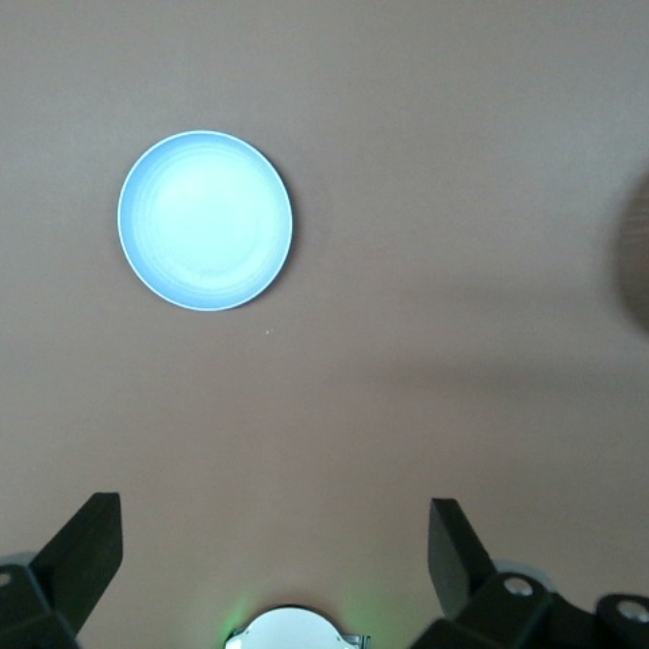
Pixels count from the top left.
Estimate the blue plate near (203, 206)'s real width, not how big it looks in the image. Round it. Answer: approx. 8 in
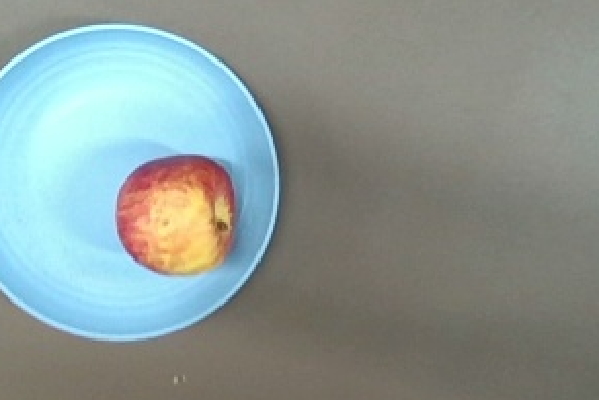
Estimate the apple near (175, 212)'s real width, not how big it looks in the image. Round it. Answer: approx. 3 in
